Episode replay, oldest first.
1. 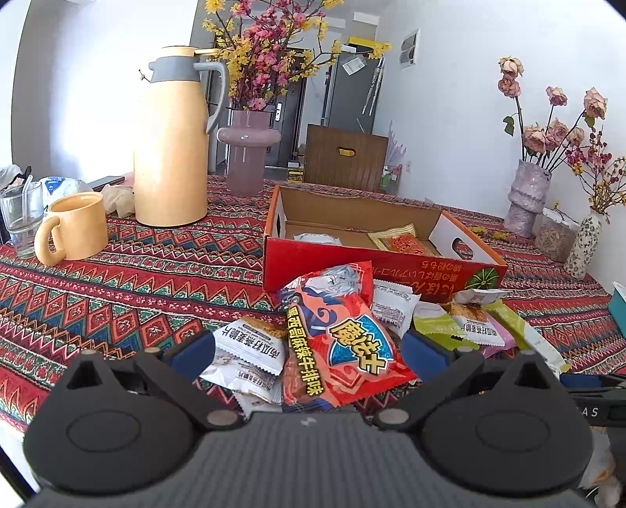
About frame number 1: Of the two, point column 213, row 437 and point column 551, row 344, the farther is point column 551, row 344.
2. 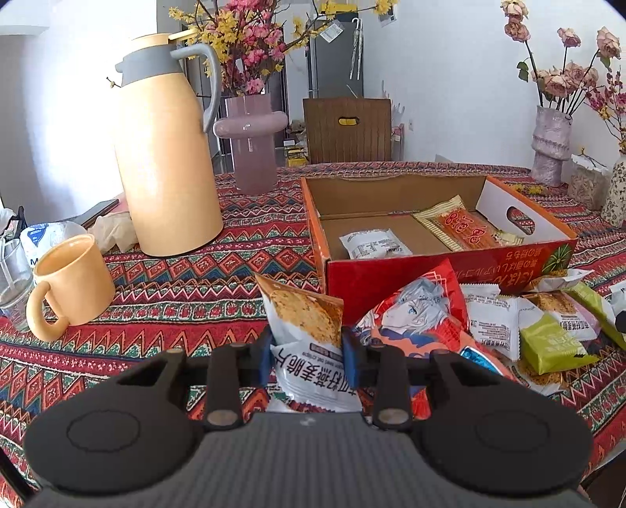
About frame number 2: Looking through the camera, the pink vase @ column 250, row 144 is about 52.7 centimeters away.
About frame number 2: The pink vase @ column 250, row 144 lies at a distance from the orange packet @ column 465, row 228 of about 41.1 centimeters.
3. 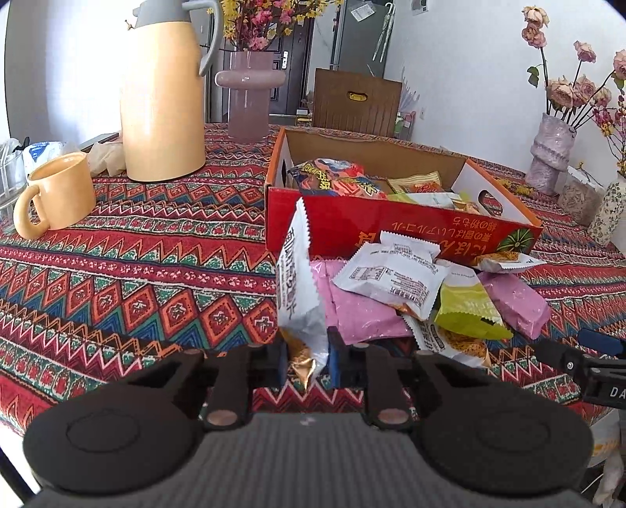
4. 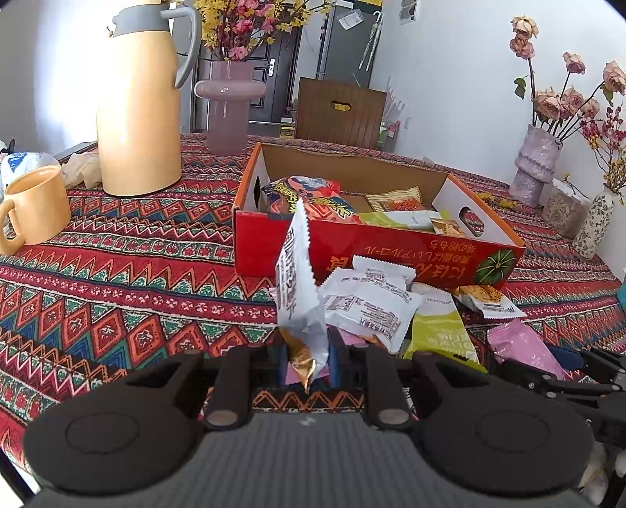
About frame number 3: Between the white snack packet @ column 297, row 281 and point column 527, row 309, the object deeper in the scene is point column 527, row 309.
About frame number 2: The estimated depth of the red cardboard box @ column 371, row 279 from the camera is 23.7 centimeters.
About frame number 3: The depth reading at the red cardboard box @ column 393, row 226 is 26.8 centimeters.
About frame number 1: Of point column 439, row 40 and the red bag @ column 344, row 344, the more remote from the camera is point column 439, row 40.
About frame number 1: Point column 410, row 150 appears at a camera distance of 203.9 centimeters.
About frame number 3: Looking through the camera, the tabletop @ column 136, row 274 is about 24.0 centimeters away.
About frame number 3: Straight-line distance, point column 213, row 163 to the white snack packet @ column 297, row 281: 42.9 centimeters.
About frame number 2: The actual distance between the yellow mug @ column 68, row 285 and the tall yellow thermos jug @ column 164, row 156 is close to 19.6 centimeters.
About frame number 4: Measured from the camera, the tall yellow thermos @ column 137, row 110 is 31.1 centimeters away.
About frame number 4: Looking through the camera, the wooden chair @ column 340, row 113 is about 119.9 centimeters away.
